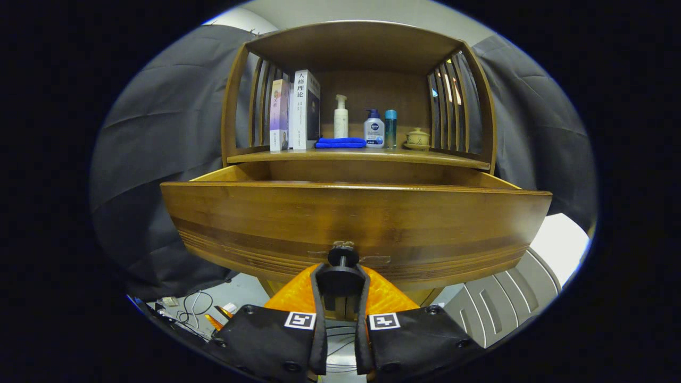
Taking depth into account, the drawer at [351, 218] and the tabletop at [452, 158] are 25.3 cm apart.
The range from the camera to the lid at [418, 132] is 45.8 cm.
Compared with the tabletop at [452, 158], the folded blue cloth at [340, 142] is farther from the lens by 16.4 cm.
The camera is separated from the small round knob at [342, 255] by 14.0 cm.
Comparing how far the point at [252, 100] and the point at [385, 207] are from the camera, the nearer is the point at [385, 207].
